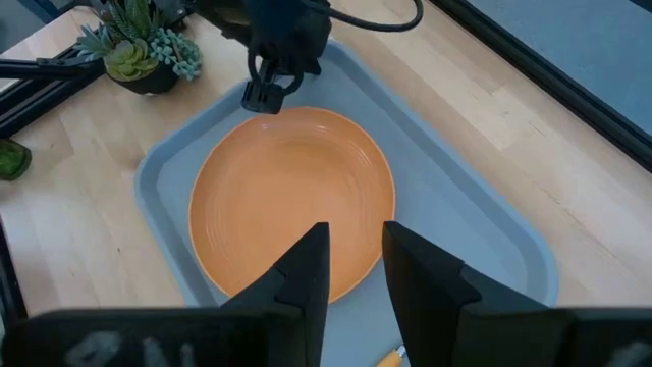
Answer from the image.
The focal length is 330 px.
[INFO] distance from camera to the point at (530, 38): 45 centimeters
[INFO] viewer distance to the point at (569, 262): 35 centimeters
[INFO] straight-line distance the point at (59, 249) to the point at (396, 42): 56 centimeters
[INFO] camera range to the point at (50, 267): 46 centimeters
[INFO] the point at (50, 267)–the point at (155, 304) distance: 18 centimeters
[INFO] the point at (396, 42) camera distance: 48 centimeters
